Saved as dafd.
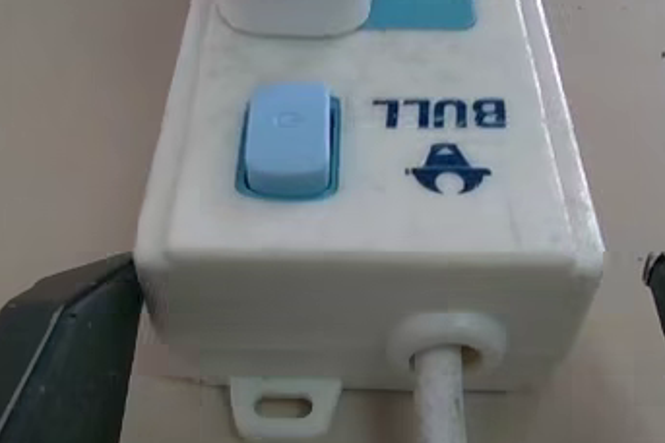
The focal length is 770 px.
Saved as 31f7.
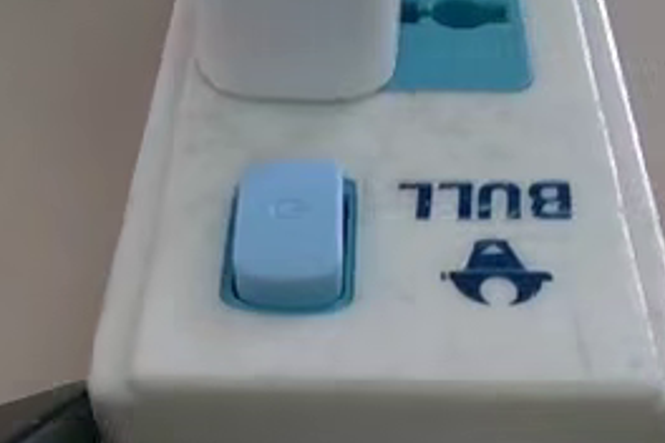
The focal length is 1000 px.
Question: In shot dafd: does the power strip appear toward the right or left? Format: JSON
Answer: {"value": "right"}

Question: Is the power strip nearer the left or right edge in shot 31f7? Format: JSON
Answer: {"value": "right"}

